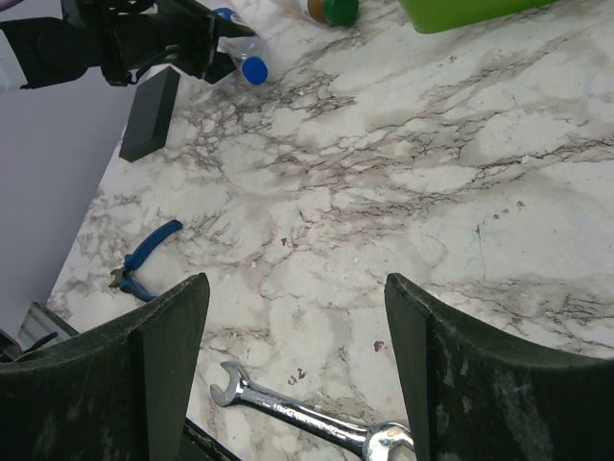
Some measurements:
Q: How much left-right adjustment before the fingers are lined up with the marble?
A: Laterally, the marble lies away from the gripper tips by 0.12 m right.
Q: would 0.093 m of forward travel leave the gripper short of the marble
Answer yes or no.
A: yes
